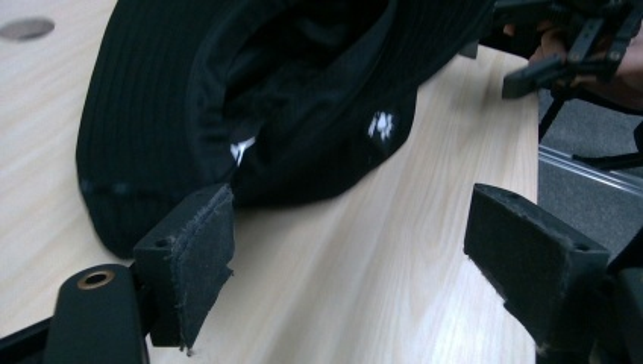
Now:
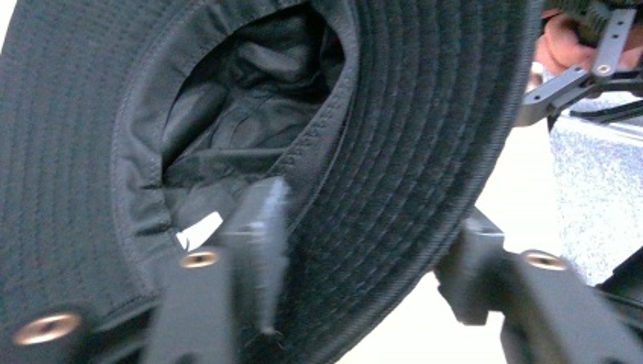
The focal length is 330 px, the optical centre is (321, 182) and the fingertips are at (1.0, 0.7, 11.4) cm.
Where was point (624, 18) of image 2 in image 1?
[594, 24]
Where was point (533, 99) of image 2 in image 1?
[520, 76]
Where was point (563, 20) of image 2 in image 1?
[555, 32]
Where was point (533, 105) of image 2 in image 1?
[519, 80]
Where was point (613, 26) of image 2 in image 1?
[586, 29]
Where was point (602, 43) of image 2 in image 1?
[576, 39]
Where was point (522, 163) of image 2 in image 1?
[515, 139]
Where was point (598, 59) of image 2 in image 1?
[571, 50]
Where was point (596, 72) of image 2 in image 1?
[570, 59]
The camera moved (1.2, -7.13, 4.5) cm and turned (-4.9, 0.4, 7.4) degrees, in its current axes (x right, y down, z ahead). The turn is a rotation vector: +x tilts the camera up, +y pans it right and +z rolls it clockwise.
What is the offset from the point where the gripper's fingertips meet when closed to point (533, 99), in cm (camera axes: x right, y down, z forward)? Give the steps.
Match in image 1: (520, 76)
Lens distortion: small
With the camera's turn undone = (520, 76) rotated by (4.9, -0.4, -7.4) degrees = (506, 19)
Shift in y = 19 − 99 = -80 px
Pixels from centre = 19 − 182 = -163 px
Depth = (focal length × move down − pixels from centre × move ahead) ÷ shift = (330 × (-7.13) − (-163) × 4.5) ÷ (-80) = (-2352.9 − (-733.5)) ÷ (-80) = -1619.4 ÷ (-80) = 20.2 cm
Right of the camera = (x − centre x) × depth ÷ focal length = (533 − 321) × 20.2 ÷ 330 = 13.0 cm
Down from the camera = (y − centre y) × depth ÷ focal length = (99 − 182) × 20.2 ÷ 330 = -5.1 cm
From the fingertips = (right, down, depth) − fingertips = (13.0, -5.1, 20.2) − (1.0, 0.7, 11.4) = (12.0, -5.8, 8.8) cm
If I closed now, would that point be between the fingertips? no
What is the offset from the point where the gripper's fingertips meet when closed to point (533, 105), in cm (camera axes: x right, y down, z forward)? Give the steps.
Match in image 1: (519, 80)
Lens distortion: small
With the camera's turn undone = (519, 80) rotated by (4.9, -0.4, -7.4) degrees = (506, 23)
Shift in y = 23 − 105 = -82 px
Pixels from centre = 23 − 182 = -159 px
Depth = (focal length × move down − pixels from centre × move ahead) ÷ shift = (330 × (-7.13) − (-159) × 4.5) ÷ (-82) = (-2352.9 − (-715.5)) ÷ (-82) = -1637.4 ÷ (-82) = 20.0 cm
Right of the camera = (x − centre x) × depth ÷ focal length = (533 − 321) × 20.0 ÷ 330 = 12.8 cm
Down from the camera = (y − centre y) × depth ÷ focal length = (105 − 182) × 20.0 ÷ 330 = -4.7 cm
From the fingertips = (right, down, depth) − fingertips = (12.8, -4.7, 20.0) − (1.0, 0.7, 11.4) = (11.8, -5.4, 8.6) cm
If I closed now, would that point be between the fingertips? no
